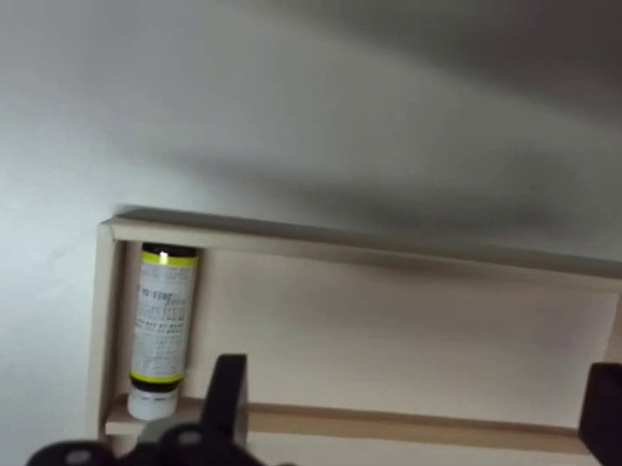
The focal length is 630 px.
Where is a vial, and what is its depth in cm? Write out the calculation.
Position in the image: (167, 263)
Edge pixels: (134, 330), (188, 335)
Size in the image = sqrt((188 - 134)^2 + (335 - 330)^2) = 54 px
Actual size: about 2.4 cm
Distance from the camera = focal length * actual size / size in the image = 630 * 2.4 / 54 = 28.0 cm
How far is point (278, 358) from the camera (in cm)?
30.2
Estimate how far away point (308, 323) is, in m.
0.299
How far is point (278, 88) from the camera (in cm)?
27.5
